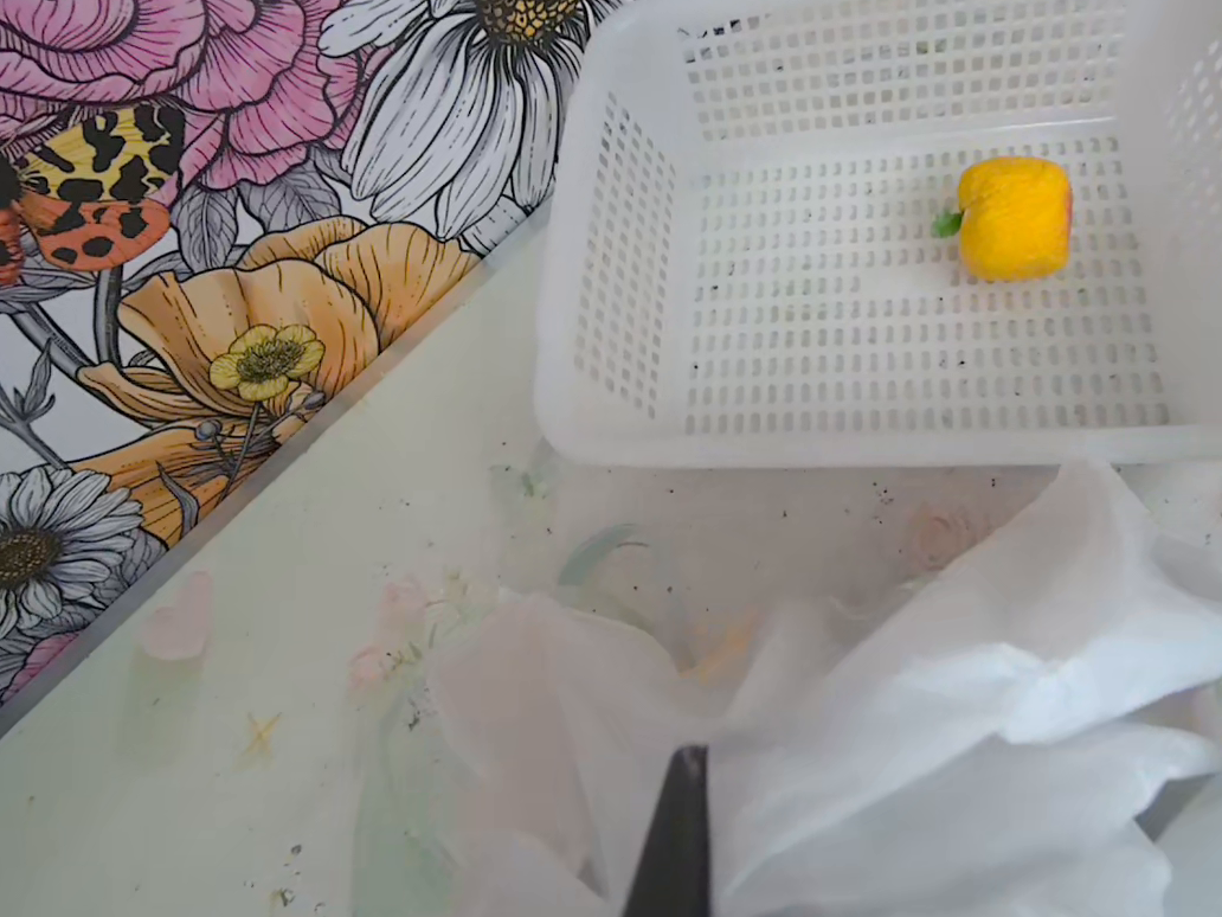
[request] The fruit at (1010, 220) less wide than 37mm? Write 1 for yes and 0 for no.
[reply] 0
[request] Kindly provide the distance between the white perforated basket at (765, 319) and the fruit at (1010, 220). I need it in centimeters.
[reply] They're about 14.8cm apart.
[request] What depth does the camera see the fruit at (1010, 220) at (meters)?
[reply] 0.404m or so.
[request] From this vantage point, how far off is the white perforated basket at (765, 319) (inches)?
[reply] I'd estimate 18.9in.
